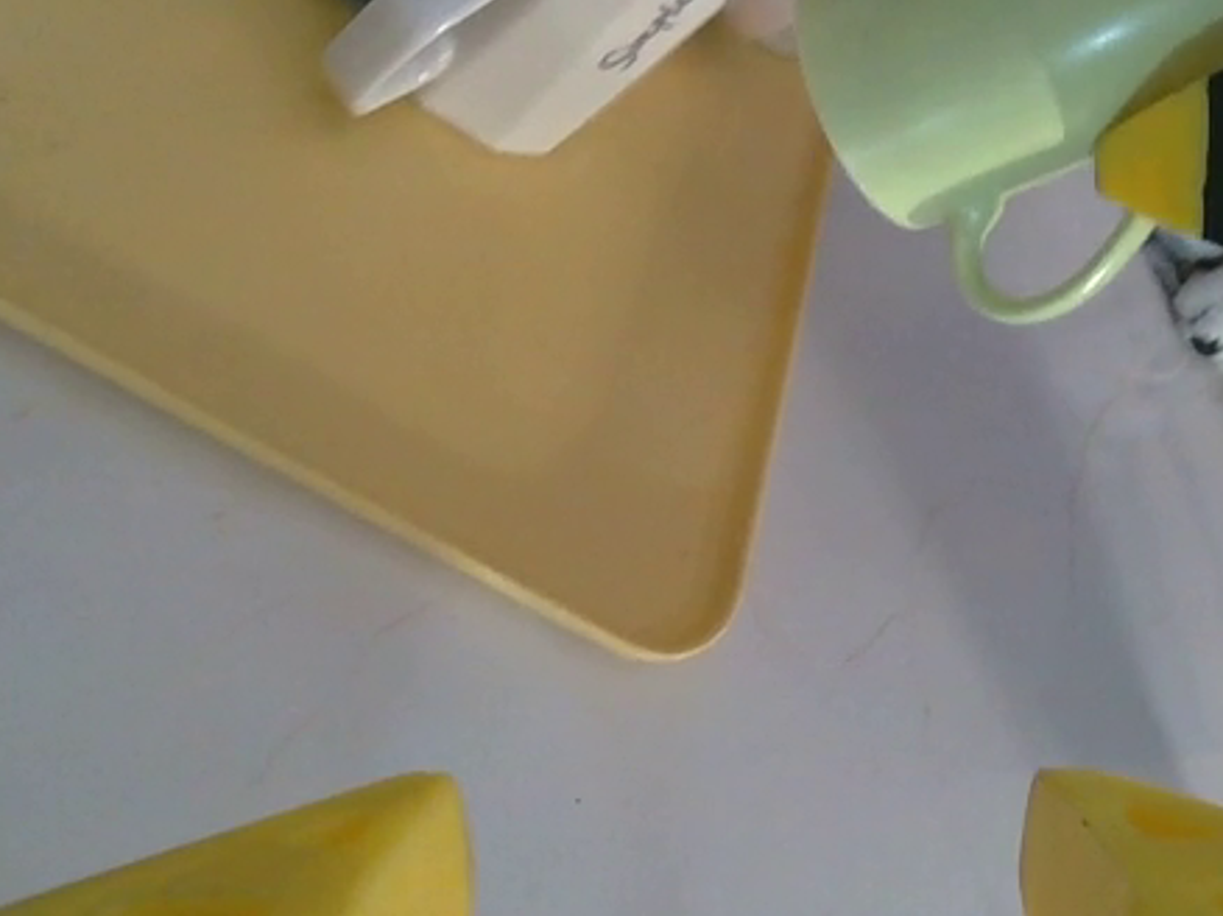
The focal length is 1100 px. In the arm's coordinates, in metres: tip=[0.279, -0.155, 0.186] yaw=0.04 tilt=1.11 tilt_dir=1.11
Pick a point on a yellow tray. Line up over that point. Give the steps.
Yellow tray: at (395, 308)
Spot straight below the gripper: (118, 901)
Error right in the image ≈ 0.035 m
Error up in the image ≈ 0.143 m
Image right, in the arm's axes = (cos(yaw), sin(yaw)) = (cos(0.04), sin(0.04)) = (0.999, 0.040)
Image up, in the arm's axes = (-sin(yaw), cos(yaw)) = (-0.040, 0.999)
Move = error right · image right + error up · image up = 0.035 · (0.999, 0.040) + 0.143 · (-0.040, 0.999) = (0.029, 0.144) m
Target = tip + move = (0.279, -0.155) + (0.029, 0.144) = (0.308, -0.011) m
Distance to move = √(0.029² + 0.144²) = 0.147 m
Lined up already (within 0.02 m)? 0.147 ≥ 0.02, so no
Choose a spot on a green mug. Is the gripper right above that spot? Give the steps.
Green mug: at (1034, 12)
Spot straight below the gripper: (118, 901)
Error right in the image ≈ 0.107 m
Error up in the image ≈ 0.182 m
Image right, in the arm's axes = (cos(yaw), sin(yaw)) = (cos(0.04), sin(0.04)) = (0.999, 0.040)
Image up, in the arm's axes = (-sin(yaw), cos(yaw)) = (-0.040, 0.999)
Move = error right · image right + error up · image up = 0.107 · (0.999, 0.040) + 0.182 · (-0.040, 0.999) = (0.100, 0.186) m
Target = tip + move = (0.279, -0.155) + (0.100, 0.186) = (0.379, 0.031) m
Distance to move = √(0.100² + 0.186²) = 0.211 m
Lined up (within 0.02 m)? 0.211 ≥ 0.02, so no
